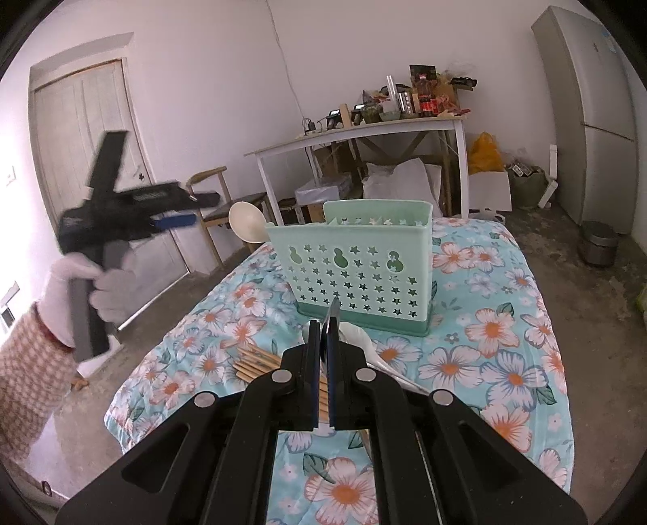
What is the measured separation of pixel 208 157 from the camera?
5.405ft

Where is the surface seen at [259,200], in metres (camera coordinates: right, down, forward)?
(-0.411, -0.446, 1.603)

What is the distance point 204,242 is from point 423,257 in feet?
5.837

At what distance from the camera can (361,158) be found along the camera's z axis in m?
2.143

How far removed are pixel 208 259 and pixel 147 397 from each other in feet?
5.360

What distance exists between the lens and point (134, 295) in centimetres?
147.0

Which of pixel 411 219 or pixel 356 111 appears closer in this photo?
pixel 411 219

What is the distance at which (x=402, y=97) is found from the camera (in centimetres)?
111.6

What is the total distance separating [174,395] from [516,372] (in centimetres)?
39.8

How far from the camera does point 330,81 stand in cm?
196.6

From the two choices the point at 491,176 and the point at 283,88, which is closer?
the point at 491,176

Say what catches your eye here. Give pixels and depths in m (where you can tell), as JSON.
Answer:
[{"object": "floral tablecloth", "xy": [506, 355], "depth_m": 0.193}, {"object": "white plastic spoon", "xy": [364, 343]}, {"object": "mint green utensil caddy", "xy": [356, 267], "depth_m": 0.260}]

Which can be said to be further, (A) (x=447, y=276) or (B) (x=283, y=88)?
(B) (x=283, y=88)

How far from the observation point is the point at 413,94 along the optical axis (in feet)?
3.622

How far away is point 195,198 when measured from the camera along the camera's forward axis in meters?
0.221

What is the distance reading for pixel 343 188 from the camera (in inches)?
58.42

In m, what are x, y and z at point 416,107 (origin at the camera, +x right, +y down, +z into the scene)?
(0.548, -0.912, 1.128)

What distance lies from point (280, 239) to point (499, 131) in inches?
85.54
